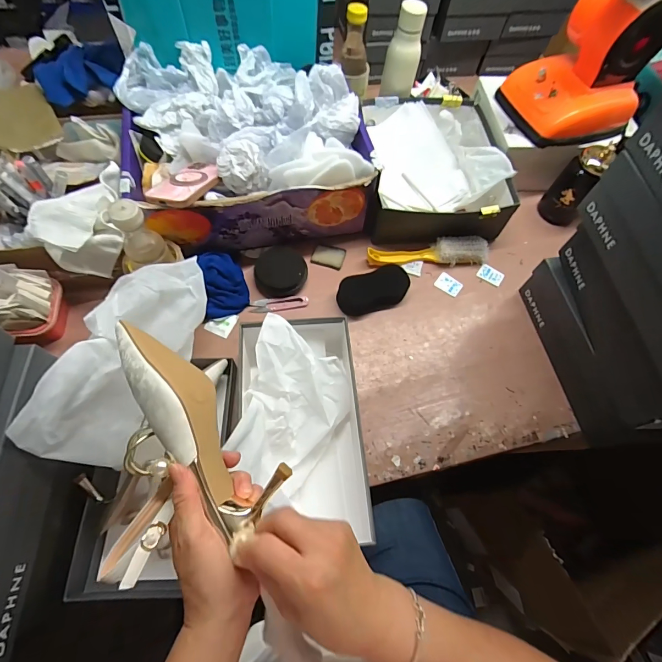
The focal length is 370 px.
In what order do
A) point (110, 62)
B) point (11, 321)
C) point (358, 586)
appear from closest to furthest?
point (358, 586) → point (11, 321) → point (110, 62)

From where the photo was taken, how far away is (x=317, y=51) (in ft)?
2.18

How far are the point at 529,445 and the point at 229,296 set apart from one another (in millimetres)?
535

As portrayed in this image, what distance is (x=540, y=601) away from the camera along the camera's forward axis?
0.83 meters

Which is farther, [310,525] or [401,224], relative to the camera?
[401,224]

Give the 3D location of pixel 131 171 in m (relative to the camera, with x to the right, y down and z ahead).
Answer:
(-0.313, -0.249, 0.574)

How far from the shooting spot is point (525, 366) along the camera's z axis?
61.7cm

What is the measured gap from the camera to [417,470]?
54.0cm

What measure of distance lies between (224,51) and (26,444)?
663 millimetres

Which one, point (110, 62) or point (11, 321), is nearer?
point (11, 321)

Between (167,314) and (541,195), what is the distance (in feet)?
2.47

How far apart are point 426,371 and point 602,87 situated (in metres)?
0.59

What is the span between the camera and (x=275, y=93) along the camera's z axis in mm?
590

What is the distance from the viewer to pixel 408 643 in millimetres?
267

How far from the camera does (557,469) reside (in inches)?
45.65

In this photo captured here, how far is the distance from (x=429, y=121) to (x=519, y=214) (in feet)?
0.89

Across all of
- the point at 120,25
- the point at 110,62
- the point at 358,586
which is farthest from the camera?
the point at 110,62

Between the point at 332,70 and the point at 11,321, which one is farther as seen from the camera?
the point at 332,70

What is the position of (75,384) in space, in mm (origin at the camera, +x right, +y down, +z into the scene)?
(-289, 60, 414)

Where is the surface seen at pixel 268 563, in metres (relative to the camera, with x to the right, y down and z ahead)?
(-0.043, 0.161, 0.253)

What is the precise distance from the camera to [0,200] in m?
0.54

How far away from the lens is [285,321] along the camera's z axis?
20.58 inches

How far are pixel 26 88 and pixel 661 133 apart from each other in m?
0.98
